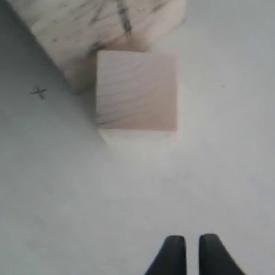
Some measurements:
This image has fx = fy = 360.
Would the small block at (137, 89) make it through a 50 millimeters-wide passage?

yes

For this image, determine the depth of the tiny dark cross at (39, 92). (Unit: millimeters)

Maybe 208 millimeters.

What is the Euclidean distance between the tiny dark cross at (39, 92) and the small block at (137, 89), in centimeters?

It comes to 7 centimeters.

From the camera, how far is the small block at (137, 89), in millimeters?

Maybe 172 millimeters.

